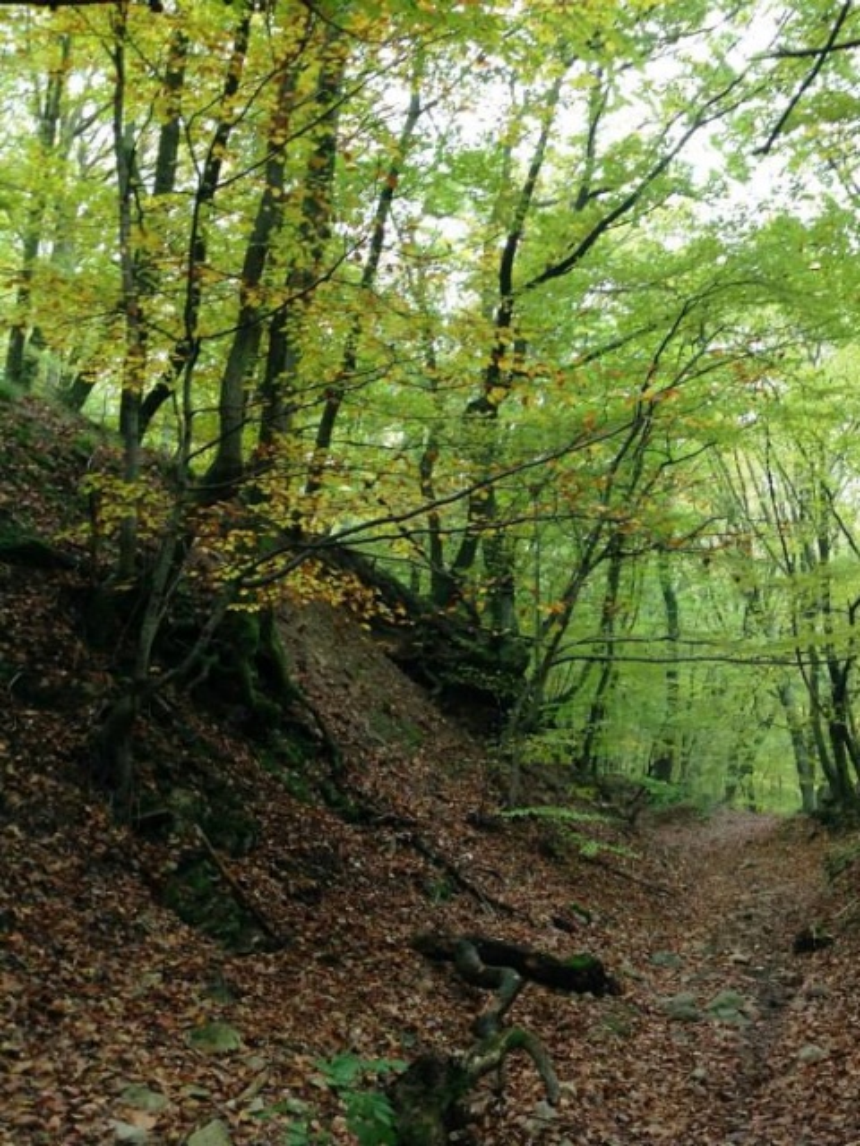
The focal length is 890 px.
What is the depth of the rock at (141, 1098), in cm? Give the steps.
Opposite edges: (123, 1087), (165, 1108)
True size ≈ 27.9 cm
Size in pixels = √((165 - 123)² + (1108 - 1087)²) = 47 px
Distance = focal length · true size / size in pixels = 890 · 27.9 / 47 = 528.3 cm
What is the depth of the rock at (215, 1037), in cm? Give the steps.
Opposite edges: (189, 1038), (241, 1038)
True size ≈ 36.3 cm
Size in pixels = 241 - 189 = 52 px
Distance = focal length · true size / size in pixels = 890 · 36.3 / 52 = 621.3 cm
